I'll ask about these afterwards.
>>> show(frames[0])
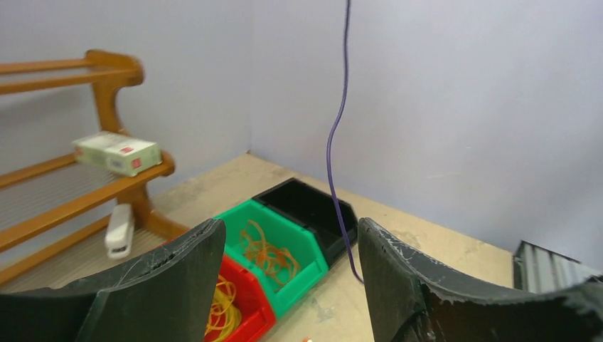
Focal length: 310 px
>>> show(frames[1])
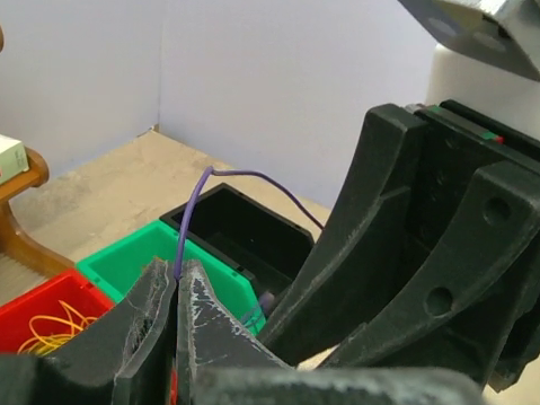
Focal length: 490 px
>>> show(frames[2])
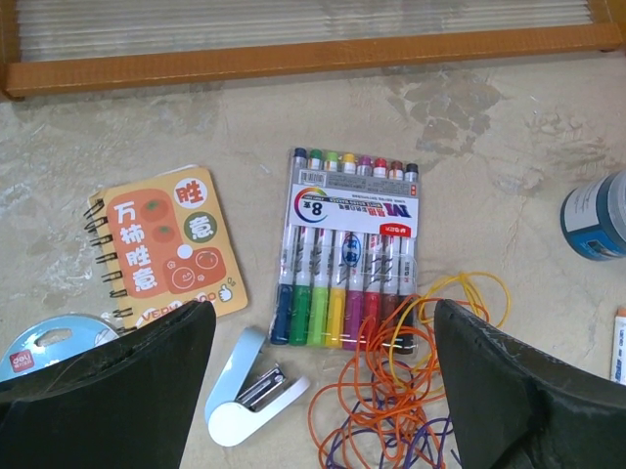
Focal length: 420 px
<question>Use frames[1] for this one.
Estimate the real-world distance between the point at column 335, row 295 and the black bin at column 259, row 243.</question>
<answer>45.7 cm</answer>
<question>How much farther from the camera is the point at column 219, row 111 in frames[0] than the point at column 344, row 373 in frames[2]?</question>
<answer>51.1 cm</answer>
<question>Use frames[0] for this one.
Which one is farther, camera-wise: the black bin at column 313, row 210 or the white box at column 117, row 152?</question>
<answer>the black bin</answer>
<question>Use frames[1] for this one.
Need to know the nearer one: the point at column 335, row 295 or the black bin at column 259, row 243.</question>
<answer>the point at column 335, row 295</answer>
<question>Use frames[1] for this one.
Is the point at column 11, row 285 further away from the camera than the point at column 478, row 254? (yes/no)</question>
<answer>yes</answer>
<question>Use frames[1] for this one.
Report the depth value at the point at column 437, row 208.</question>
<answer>18.0 cm</answer>
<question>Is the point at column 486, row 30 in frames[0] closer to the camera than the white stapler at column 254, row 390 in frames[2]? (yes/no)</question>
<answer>no</answer>
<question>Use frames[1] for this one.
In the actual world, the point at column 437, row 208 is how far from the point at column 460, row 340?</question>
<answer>4.5 cm</answer>
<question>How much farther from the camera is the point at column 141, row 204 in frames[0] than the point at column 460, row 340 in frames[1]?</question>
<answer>36.1 cm</answer>
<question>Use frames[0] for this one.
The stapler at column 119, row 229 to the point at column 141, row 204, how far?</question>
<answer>6.8 cm</answer>
